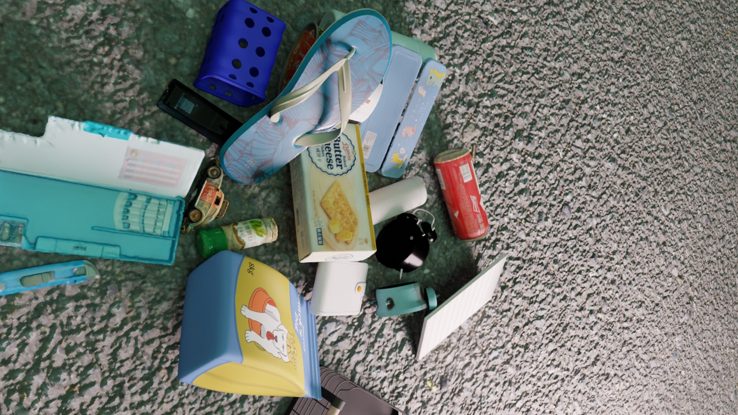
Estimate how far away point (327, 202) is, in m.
0.756
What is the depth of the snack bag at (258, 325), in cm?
72.4
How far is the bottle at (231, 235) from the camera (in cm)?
75.6
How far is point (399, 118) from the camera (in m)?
0.850
